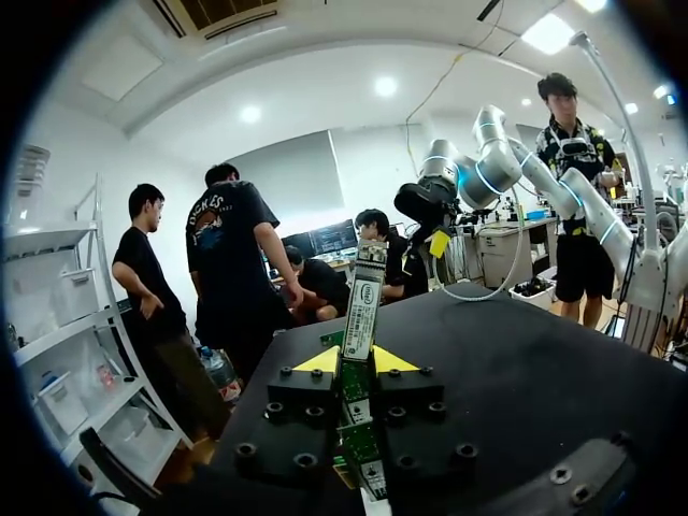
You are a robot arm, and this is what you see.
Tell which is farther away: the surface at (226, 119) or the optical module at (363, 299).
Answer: The surface at (226, 119).
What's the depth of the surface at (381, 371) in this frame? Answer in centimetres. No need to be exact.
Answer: 9 cm.
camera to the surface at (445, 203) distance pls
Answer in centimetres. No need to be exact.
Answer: 37 cm.
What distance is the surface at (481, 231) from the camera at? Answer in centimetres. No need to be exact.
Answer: 195 cm.
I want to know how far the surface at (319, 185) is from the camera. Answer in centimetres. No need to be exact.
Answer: 292 cm.
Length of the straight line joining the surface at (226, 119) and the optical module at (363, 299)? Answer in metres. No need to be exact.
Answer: 2.85 m.
